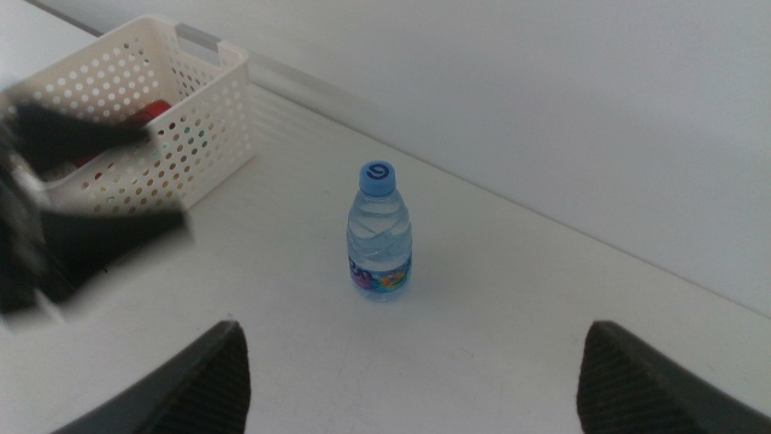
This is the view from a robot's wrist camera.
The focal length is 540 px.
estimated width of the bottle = 6 centimeters.
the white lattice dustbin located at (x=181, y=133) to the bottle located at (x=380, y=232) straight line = 25 centimeters.
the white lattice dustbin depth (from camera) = 58 centimeters.
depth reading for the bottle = 50 centimeters.
